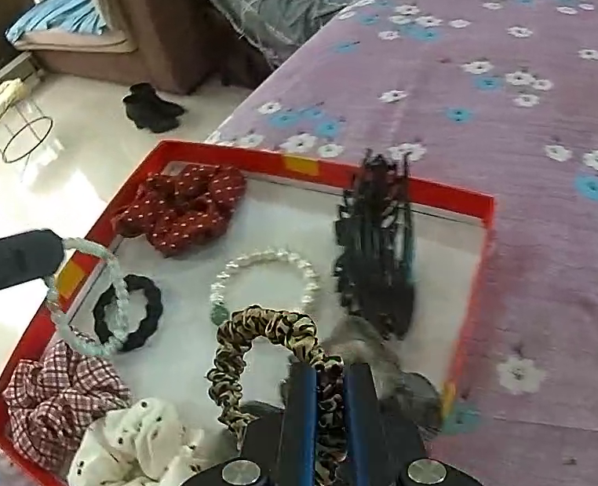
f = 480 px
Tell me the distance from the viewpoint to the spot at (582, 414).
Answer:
0.213 meters
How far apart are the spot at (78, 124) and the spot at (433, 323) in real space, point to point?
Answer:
2.289 meters
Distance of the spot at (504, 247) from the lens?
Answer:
0.289 meters
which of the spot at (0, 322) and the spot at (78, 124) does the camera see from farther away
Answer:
the spot at (78, 124)
